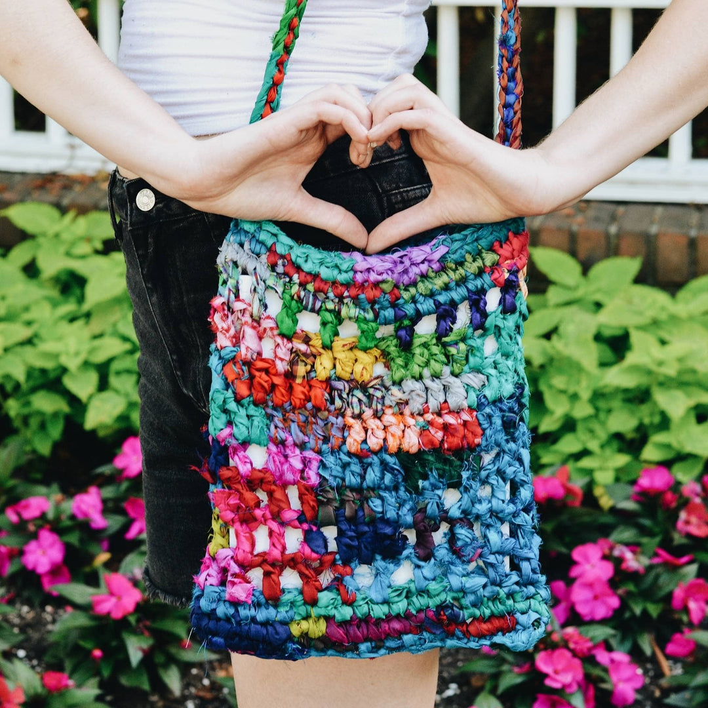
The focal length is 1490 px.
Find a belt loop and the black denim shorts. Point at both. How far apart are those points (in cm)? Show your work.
Belt loop: pixel (111, 200), depth ≈ 122.1 cm
Black denim shorts: pixel (186, 333), depth ≈ 119.1 cm
Gap in the image plane ≈ 12.8 cm
Depth gap = 122.1 - 119.1 = 3.0 cm
Total distance = √(gap in the image plane² + depth gap²) = √(12.8² + 3.0²) = 13.1 cm
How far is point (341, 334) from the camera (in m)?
1.10
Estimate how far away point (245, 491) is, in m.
1.11
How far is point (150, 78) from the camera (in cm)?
116.7
